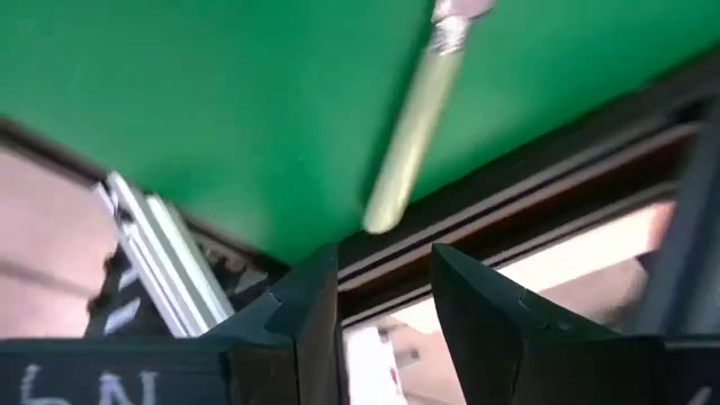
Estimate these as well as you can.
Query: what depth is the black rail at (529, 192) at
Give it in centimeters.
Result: Roughly 17.8 centimeters.
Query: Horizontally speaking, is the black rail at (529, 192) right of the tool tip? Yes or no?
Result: yes
